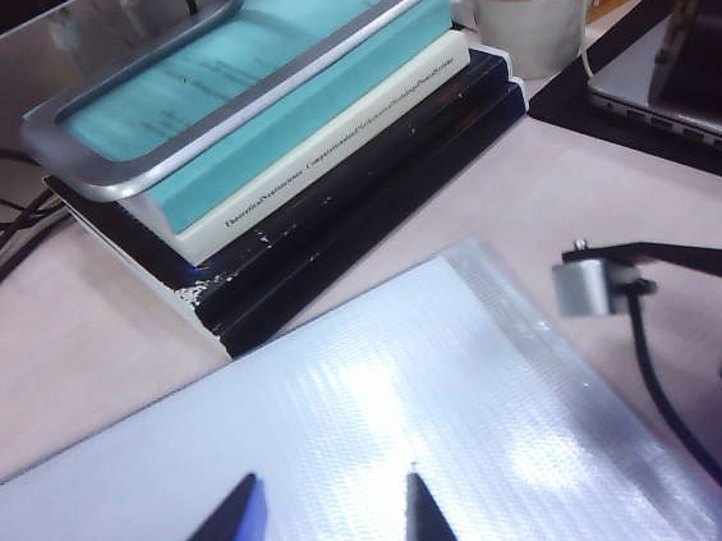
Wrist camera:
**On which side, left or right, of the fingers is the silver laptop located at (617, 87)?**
Right

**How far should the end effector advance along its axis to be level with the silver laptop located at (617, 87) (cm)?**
~35.8 cm

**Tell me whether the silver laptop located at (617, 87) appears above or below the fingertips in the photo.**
Above

